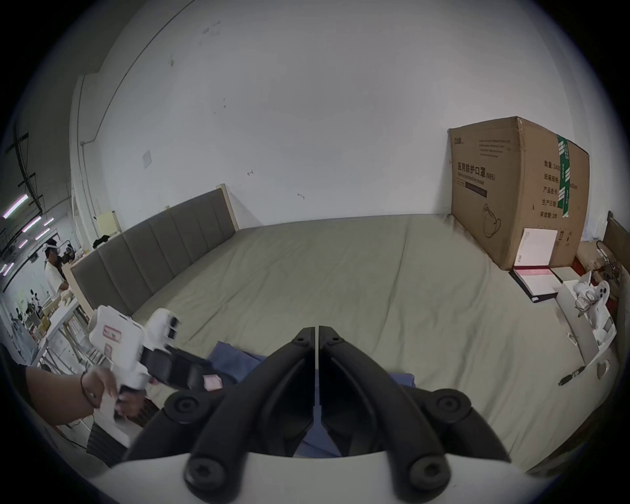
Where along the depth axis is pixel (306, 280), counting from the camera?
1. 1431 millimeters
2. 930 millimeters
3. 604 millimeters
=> 3. 604 millimeters
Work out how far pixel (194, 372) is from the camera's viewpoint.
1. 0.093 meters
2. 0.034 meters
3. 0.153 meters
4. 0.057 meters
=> 3. 0.153 meters
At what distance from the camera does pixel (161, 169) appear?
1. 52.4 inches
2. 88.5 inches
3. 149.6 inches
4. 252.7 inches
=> 1. 52.4 inches
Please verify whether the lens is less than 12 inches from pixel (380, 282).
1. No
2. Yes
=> 1. No
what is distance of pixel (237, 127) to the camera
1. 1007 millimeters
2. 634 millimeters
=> 1. 1007 millimeters
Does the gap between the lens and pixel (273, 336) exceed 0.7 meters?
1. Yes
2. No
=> 2. No
